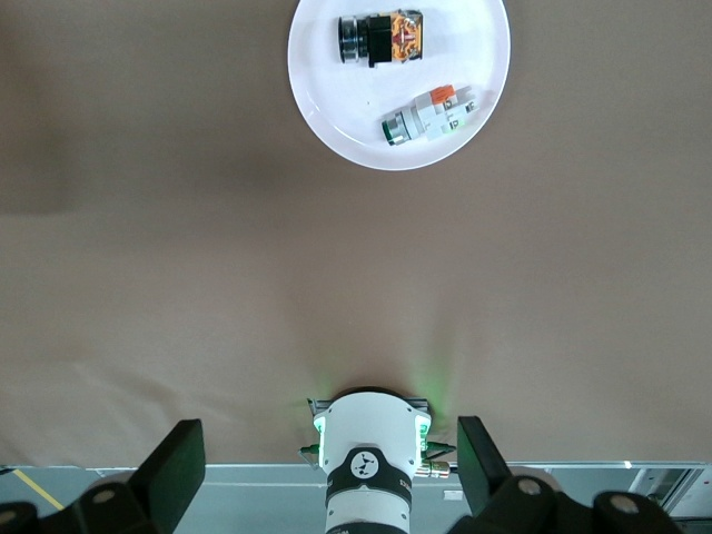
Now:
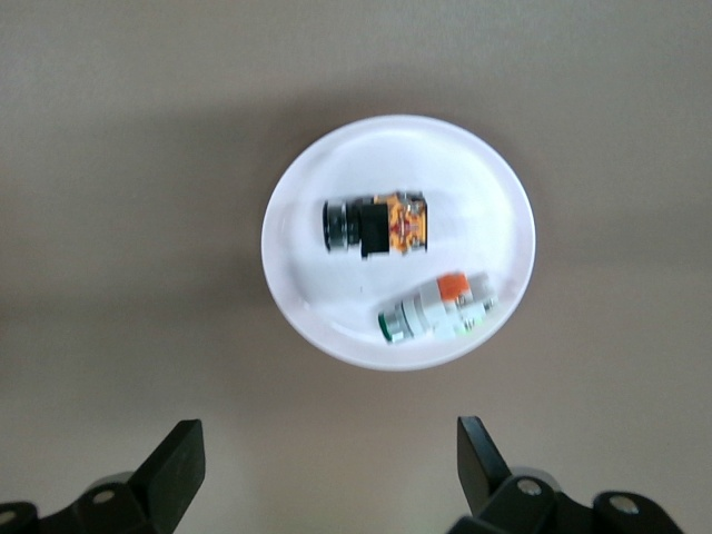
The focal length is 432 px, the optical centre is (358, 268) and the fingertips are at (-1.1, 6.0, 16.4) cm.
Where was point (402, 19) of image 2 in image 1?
out of view
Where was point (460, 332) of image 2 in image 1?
[446, 130]
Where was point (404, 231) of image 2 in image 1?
[404, 42]
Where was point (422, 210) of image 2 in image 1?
[418, 22]
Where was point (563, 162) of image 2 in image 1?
out of view
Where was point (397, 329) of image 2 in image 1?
[398, 133]
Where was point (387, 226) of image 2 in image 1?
[390, 37]
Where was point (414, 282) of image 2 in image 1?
[411, 96]
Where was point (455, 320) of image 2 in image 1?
[443, 121]
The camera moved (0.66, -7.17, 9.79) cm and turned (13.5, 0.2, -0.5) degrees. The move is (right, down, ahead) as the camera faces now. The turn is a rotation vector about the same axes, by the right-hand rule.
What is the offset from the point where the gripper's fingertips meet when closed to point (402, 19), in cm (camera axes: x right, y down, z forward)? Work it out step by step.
In image 1: out of view, so can't triangulate
Depth by eye ≈ 25.0 cm
Right of the camera ≈ 2.6 cm
Down from the camera ≈ -14.6 cm
From the fingertips = (right, down, depth) - fingertips = (2.6, -14.6, 25.0) - (-1.1, 6.0, 16.4) = (3.7, -20.6, 8.6) cm
Would closing now pinch that exact spot? no
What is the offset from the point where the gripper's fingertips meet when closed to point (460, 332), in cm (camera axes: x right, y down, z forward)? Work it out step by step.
In image 1: (446, 130)
Lens distortion: small
Corrected for the turn = (446, 130) rotated by (-13.5, -0.2, 0.5) degrees = (441, 237)
Shift in y = 237 - 332 = -95 px
Pixels from centre = 237 - 268 = -31 px
Depth = (focal length * move down - pixels from centre * move ahead) / shift = (432 * (-7.17) - (-31) * 9.79) / (-95) = (-3097.44 - (-303.49)) / (-95) = -2793.95 / (-95) = 29.4 cm
Right of the camera = (x - centre x) * depth / focal length = (460 - 358) * 29.4 / 432 = 6.9 cm
Down from the camera = (y - centre y) * depth / focal length = (332 - 268) * 29.4 / 432 = 4.4 cm
From the fingertips = (right, down, depth) - fingertips = (6.9, 4.4, 29.4) - (-1.1, 6.0, 16.4) = (8.0, -1.6, 13.0) cm
Would closing now pinch that exact spot? no
